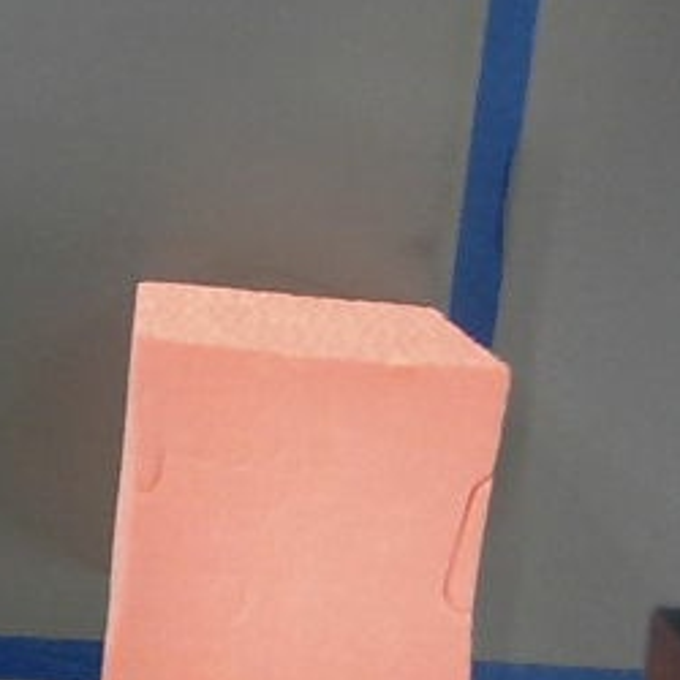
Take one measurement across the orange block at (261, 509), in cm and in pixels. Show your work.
True size ≈ 5.7 cm
Edges: (119, 497), (481, 530)
Size in pixels = √((481 - 119)² + (530 - 497)²) = 364 px
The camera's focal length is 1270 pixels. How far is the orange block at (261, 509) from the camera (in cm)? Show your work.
Depth = focal length · true size / size in pixels = 1270 · 5.7 / 364 = 19.9 cm
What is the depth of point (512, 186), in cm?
24.9
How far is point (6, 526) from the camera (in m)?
0.260
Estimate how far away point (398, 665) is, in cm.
20.3
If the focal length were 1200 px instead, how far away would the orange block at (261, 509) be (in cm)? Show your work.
Depth = focal length · true size / size in pixels = 1200 · 5.7 / 364 = 18.8 cm
